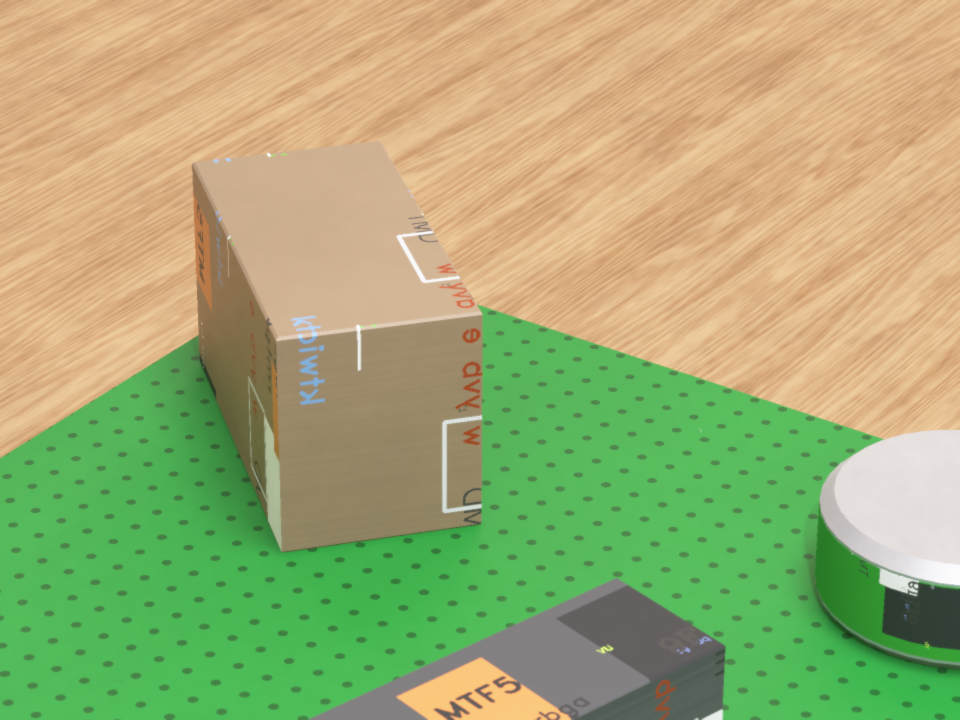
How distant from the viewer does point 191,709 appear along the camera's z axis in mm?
991

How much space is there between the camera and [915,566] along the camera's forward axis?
99.6 cm

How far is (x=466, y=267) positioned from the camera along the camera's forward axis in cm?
259.8

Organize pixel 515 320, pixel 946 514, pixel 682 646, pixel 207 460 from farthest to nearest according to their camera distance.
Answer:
pixel 515 320, pixel 207 460, pixel 946 514, pixel 682 646

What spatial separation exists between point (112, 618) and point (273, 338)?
95mm

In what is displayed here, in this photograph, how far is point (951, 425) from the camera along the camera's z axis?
2.397 metres

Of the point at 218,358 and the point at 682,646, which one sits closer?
the point at 682,646

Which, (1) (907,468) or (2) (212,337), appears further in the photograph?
(2) (212,337)

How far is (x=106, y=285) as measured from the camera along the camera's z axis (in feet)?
8.434

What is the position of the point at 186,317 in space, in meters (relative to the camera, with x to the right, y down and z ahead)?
(-0.211, -0.031, 2.528)

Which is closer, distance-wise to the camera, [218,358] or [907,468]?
[907,468]

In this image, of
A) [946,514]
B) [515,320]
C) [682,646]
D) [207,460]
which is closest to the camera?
[682,646]

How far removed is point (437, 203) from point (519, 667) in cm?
176.6

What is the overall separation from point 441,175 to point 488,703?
1.826 m

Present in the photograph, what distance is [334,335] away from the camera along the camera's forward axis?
1031 mm

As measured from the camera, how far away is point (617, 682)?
93.1cm

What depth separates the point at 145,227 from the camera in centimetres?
265.3

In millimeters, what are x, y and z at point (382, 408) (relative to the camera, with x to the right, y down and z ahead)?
(-29, 14, 1048)

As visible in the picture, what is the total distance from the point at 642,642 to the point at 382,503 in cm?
14.1

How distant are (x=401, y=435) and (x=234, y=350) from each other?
7.3 centimetres

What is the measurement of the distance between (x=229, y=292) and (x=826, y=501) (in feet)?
0.658

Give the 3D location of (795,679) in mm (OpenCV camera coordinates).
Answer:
(90, 91, 1005)

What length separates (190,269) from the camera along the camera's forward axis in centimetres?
259.3
